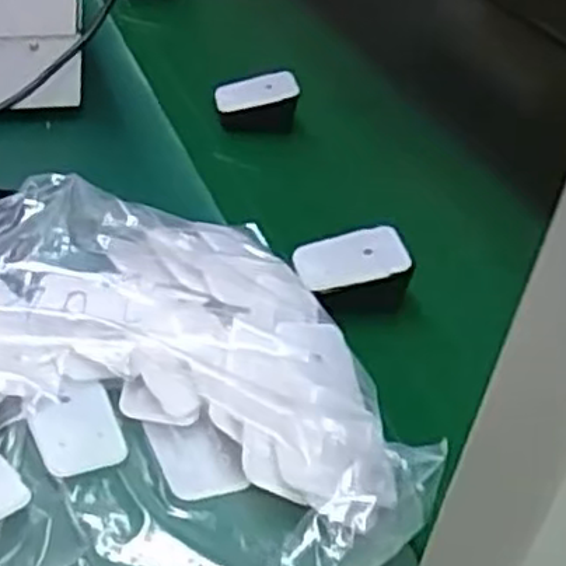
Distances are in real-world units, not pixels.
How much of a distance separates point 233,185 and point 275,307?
272 mm

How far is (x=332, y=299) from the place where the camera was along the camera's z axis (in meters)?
0.553

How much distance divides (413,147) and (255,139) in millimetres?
133

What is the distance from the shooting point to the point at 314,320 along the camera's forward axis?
509mm

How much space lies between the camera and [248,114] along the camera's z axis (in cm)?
73.3

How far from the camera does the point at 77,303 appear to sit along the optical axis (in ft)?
1.452

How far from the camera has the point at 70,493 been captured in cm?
42.6

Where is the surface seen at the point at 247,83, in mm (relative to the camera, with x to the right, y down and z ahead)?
(-31, -172, 741)

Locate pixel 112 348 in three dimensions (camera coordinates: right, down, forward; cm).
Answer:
(-8.8, 3.3, 45.1)

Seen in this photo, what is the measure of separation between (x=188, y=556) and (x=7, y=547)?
0.081 m

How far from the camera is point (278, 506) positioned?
0.434 metres

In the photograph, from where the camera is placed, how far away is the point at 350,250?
1.883ft

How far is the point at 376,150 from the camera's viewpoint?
0.750 metres

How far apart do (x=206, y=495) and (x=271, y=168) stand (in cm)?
37.5

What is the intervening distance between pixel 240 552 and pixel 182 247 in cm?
18.2

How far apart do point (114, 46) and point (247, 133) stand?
0.166 metres

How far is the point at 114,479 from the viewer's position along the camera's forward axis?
437mm

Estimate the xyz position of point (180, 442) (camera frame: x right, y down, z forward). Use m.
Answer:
(-0.055, 0.081, 0.463)
